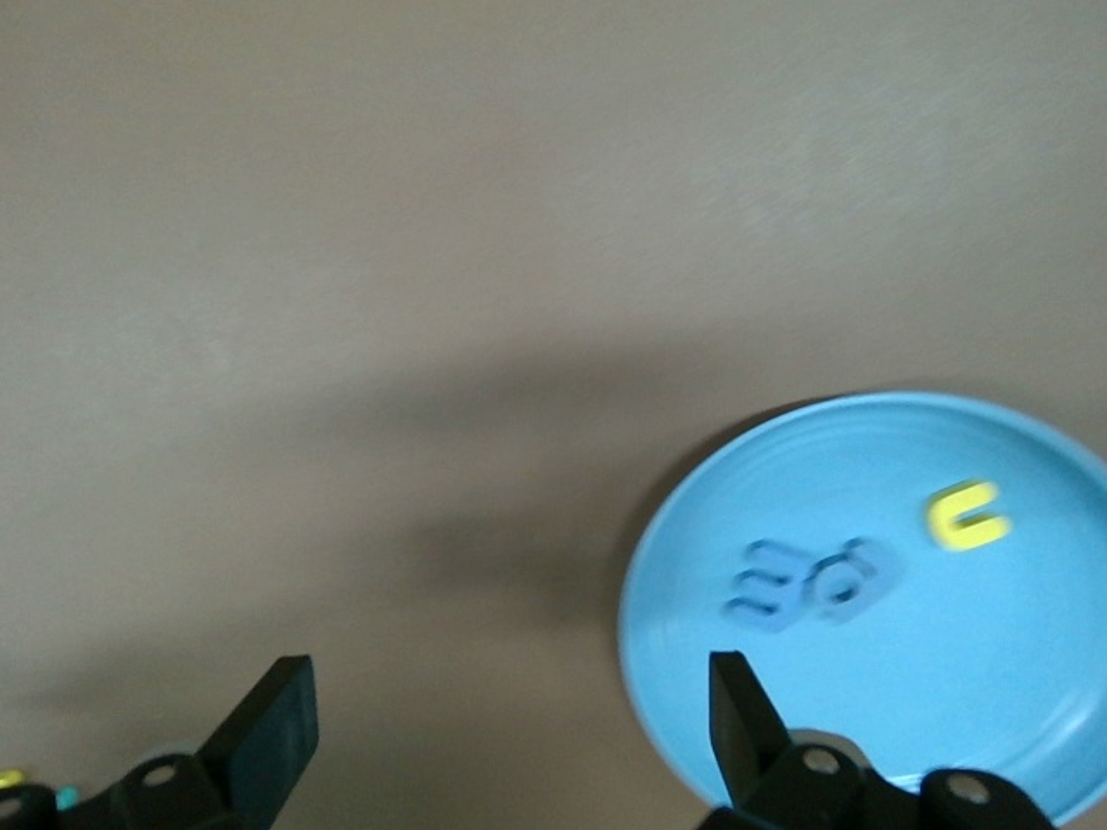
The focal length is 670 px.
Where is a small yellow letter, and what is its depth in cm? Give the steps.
Position in the image: (959, 531)
Edge pixels: (956, 485), (976, 545)
Span in pixels = √((976 − 956)² + (545 − 485)²) = 63 px
Real span ≈ 2.5 cm
Distance from the camera = focal length × real span ÷ span in pixels = 670 × 2.5 ÷ 63 = 26.6 cm
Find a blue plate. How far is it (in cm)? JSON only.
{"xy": [896, 549], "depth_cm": 26.7}
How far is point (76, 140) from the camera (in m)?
0.302
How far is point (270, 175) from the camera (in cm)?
28.8
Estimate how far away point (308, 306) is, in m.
0.297
